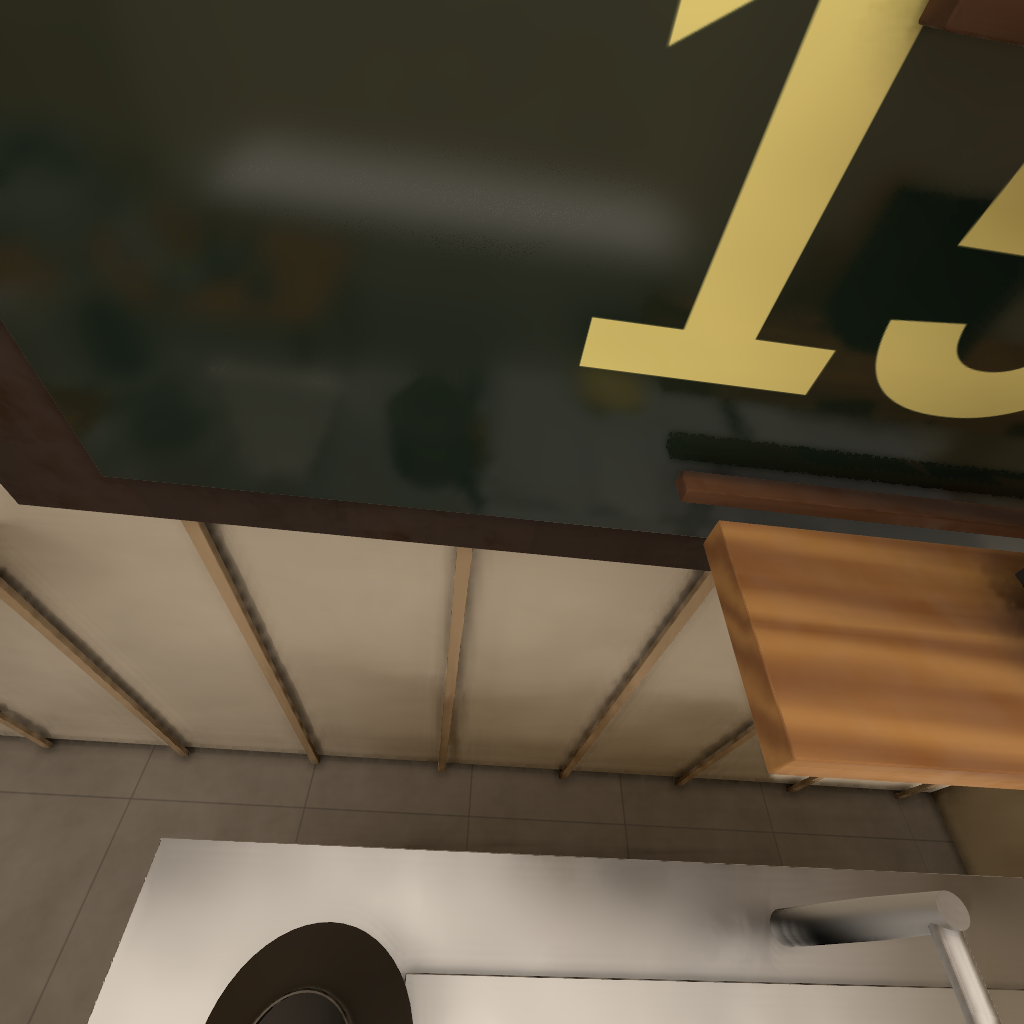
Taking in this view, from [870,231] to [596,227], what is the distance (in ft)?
0.675

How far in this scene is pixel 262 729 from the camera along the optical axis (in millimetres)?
1496

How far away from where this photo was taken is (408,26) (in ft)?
1.014

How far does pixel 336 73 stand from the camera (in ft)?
1.070

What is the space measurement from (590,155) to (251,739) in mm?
1746

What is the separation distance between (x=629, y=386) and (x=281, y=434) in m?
0.364

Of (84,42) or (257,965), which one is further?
(257,965)

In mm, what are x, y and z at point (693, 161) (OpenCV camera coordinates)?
(125, -242, 357)

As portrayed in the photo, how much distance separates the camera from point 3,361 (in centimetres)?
50.8

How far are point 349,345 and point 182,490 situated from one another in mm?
338

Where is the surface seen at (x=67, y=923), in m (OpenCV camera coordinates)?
(-1.146, 1.061, 1.333)

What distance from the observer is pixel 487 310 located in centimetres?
44.2

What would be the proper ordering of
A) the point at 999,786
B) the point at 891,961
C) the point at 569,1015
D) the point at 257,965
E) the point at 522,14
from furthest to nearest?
1. the point at 891,961
2. the point at 569,1015
3. the point at 257,965
4. the point at 999,786
5. the point at 522,14

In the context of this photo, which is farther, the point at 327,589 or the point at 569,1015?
the point at 327,589

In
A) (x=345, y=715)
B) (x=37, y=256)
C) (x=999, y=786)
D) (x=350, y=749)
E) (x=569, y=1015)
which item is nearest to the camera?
(x=999, y=786)

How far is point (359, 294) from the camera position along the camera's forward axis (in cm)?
43.3

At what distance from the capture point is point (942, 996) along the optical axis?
28.61 inches

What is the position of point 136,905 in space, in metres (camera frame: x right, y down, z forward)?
(-0.509, 0.533, 0.701)

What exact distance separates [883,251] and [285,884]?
1010 mm

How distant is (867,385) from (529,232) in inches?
13.77

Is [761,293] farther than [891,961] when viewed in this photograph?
No

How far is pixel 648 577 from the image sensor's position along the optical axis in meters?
0.879

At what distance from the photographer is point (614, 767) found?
1.703m
